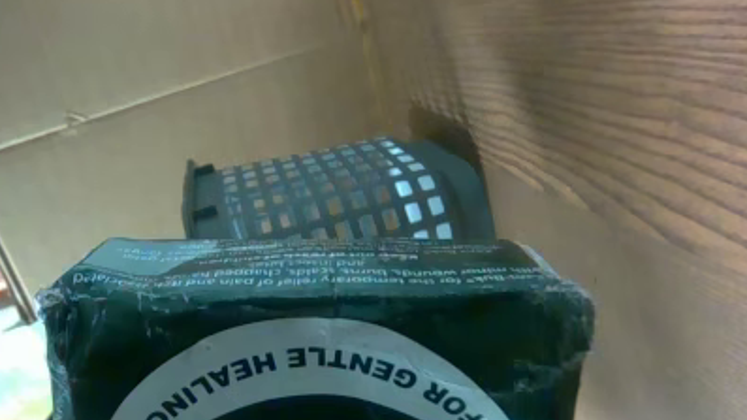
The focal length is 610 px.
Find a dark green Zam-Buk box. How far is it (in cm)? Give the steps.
Position in the image: (313, 390)
Opposite edges: (55, 415), (571, 415)
Size in the image = 571 - 55 = 516 px
True size: about 5.9 cm
Depth = focal length * true size / size in the image = 610 * 5.9 / 516 = 7.0 cm
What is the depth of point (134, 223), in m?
0.93
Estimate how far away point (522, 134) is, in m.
0.46
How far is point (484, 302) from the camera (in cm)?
6.6
